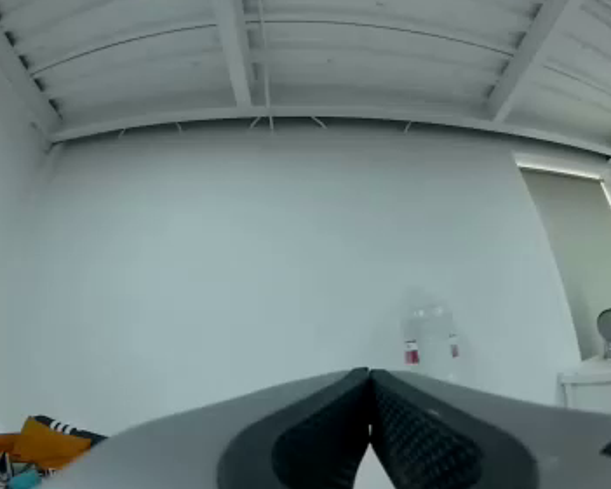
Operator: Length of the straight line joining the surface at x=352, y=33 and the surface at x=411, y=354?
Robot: 1.89 m.
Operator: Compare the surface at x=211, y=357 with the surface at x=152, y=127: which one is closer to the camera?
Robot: The surface at x=211, y=357.
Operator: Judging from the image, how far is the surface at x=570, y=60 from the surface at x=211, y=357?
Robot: 3.21 m.
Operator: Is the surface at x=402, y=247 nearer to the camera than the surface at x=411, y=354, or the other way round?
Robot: The surface at x=411, y=354.
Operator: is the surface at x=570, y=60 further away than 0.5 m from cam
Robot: Yes.
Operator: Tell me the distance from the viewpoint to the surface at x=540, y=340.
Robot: 1.14 m.
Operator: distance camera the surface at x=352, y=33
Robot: 1.39 m.
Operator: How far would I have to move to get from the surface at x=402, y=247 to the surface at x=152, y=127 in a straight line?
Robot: 2.18 m.
